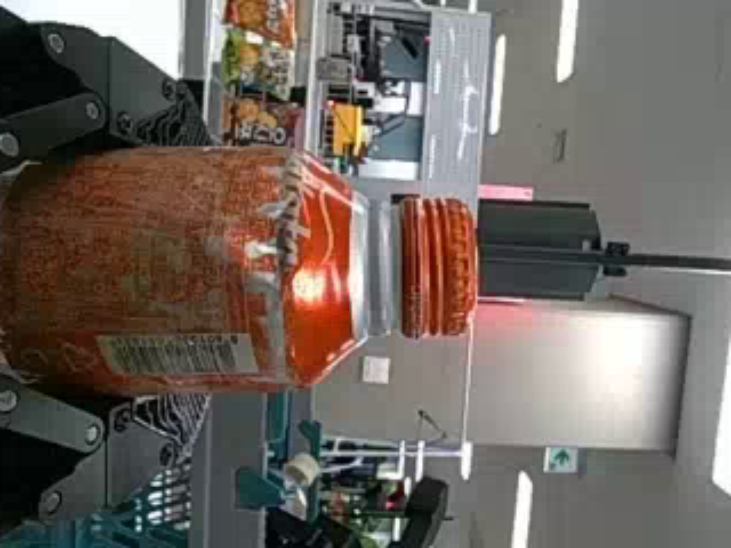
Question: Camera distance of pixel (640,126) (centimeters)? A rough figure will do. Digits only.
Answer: 299

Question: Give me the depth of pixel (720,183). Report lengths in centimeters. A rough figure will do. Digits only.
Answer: 224

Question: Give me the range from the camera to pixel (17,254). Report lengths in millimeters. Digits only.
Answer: 126

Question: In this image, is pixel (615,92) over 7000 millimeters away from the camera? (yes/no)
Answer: No.

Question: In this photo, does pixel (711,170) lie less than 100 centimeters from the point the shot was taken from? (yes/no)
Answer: No.

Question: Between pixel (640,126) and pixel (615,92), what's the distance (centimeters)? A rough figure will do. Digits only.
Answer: 48

